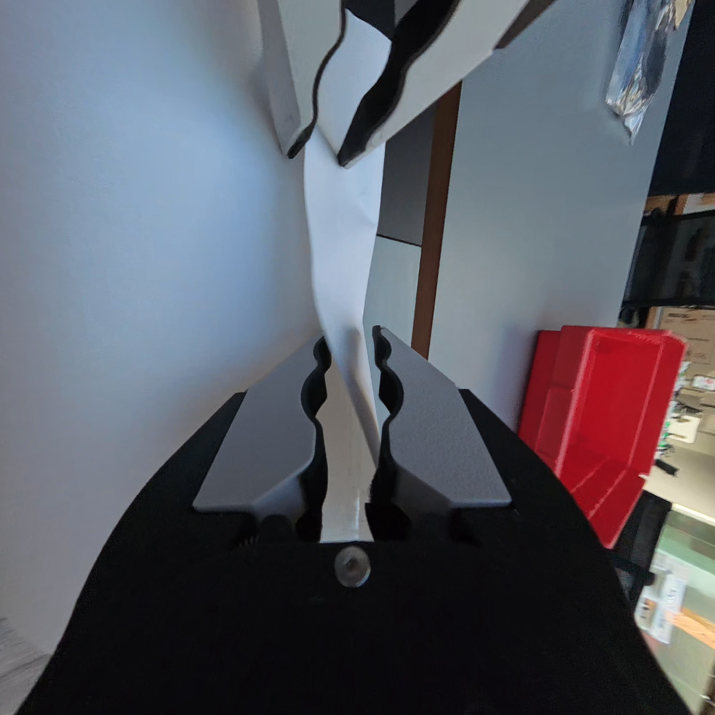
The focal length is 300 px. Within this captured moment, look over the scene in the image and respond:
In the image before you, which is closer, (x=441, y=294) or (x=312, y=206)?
(x=312, y=206)

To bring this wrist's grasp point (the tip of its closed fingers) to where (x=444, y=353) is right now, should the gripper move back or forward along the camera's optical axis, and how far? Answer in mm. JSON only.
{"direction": "forward", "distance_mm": 77}

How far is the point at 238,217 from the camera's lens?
12.0 centimetres

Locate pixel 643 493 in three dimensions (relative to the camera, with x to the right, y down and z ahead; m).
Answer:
(1.336, 0.634, 1.401)

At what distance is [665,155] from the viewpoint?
0.59m

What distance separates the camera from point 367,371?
0.17 m

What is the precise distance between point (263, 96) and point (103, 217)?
75 millimetres

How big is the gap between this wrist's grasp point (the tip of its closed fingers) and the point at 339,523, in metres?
0.13

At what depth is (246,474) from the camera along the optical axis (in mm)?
70

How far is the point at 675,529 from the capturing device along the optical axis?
4.68m

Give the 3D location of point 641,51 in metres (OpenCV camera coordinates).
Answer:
(0.311, -0.334, 0.328)

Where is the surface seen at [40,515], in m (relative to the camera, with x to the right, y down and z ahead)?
(-0.109, 0.054, 0.103)

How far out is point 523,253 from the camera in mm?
280

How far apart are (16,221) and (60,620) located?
0.463 feet

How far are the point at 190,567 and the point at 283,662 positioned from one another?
0.02m

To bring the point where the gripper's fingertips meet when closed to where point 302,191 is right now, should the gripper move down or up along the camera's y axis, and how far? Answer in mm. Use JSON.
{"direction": "up", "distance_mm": 61}

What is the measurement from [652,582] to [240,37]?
1.12 m

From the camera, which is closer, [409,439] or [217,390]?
[409,439]

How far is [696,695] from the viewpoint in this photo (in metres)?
3.77

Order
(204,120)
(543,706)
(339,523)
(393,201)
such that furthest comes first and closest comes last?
(339,523)
(393,201)
(204,120)
(543,706)

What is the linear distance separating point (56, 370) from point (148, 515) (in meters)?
0.07

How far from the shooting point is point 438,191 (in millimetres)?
197

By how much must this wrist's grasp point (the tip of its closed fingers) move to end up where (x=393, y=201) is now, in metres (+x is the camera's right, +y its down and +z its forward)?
(0.022, -0.074, 0.015)

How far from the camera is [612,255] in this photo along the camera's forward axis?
1.558 feet

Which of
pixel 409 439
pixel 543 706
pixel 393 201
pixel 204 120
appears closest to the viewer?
pixel 543 706

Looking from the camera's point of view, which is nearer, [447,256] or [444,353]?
[447,256]

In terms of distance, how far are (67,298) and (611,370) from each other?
64.9 centimetres
